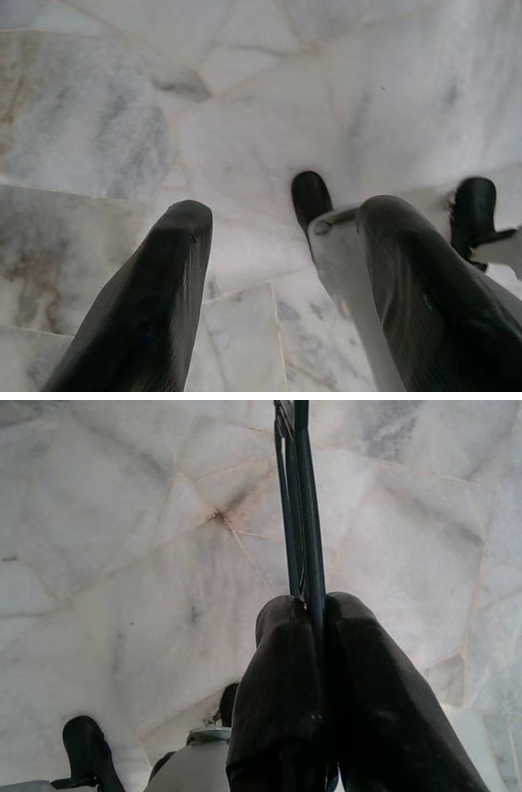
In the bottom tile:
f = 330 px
The camera sees the point at <269, 532> at a depth of 27.7 inches.
Looking through the camera, the point at <480, 629> is about 26.3 inches away.
The point at <265, 487> lies at roughly 28.3 inches from the camera.
The point at <463, 518> lies at a distance from the point at <65, 777> of about 38.0 inches.
The distance from the camera to the point at <463, 518> is 27.6 inches.
The estimated depth of the point at <381, 571> from the camera is 27.0 inches.
The point at <65, 777> is at a depth of 25.1 inches.
